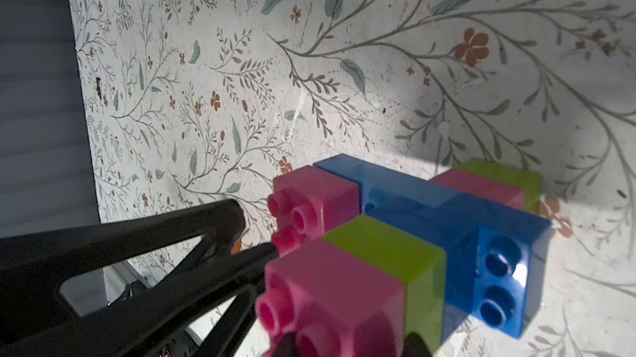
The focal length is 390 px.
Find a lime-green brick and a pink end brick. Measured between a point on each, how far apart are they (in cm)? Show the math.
Lime-green brick: pixel (520, 178), depth ≈ 16.0 cm
Pink end brick: pixel (332, 300), depth ≈ 8.8 cm
Gap in the image plane ≈ 7.6 cm
Depth gap = 16.0 − 8.8 = 7.2 cm
Total distance = √(gap in the image plane² + depth gap²) = √(7.6² + 7.2²) = 10.5 cm
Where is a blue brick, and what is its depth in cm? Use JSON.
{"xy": [386, 185], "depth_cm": 14.7}
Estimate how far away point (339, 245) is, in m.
0.108
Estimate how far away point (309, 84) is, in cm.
25.4
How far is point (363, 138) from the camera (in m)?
0.228
